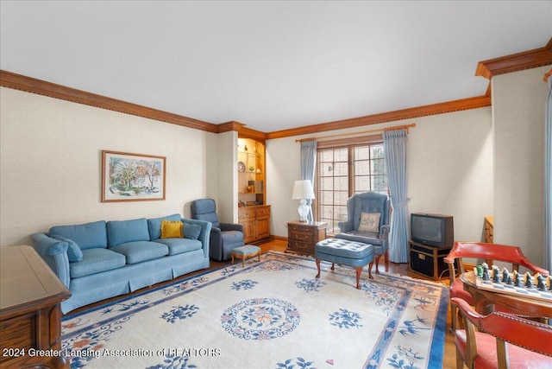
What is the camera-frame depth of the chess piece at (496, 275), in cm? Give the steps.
Edges: (496, 265), (496, 283)
True size across the line of sight ~ 13.9 cm
Size in the image = 283 - 265 = 18 px
Focal length ~ 250 px
Depth = focal length * true size / size in the image = 250 * 13.9 / 18 = 193.1 cm
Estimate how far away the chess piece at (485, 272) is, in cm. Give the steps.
Edges: (485, 263), (486, 281)
True size across the line of sight ~ 14.3 cm
Size in the image = sqrt((486 - 485)**2 + (281 - 263)**2) = 18 px
Depth = focal length * true size / size in the image = 250 * 14.3 / 18 = 198.6 cm
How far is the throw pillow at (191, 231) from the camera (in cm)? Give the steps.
Edges: (182, 230), (200, 230)
True size across the line of sight ~ 31.5 cm
Size in the image = 200 - 182 = 18 px
Depth = focal length * true size / size in the image = 250 * 31.5 / 18 = 437.5 cm
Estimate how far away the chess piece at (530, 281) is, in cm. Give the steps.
Edges: (529, 272), (528, 288)
True size across the line of sight ~ 12.1 cm
Size in the image = sqrt((529 - 528)**2 + (288 - 272)**2) = 16 px
Depth = focal length * true size / size in the image = 250 * 12.1 / 16 = 189.1 cm
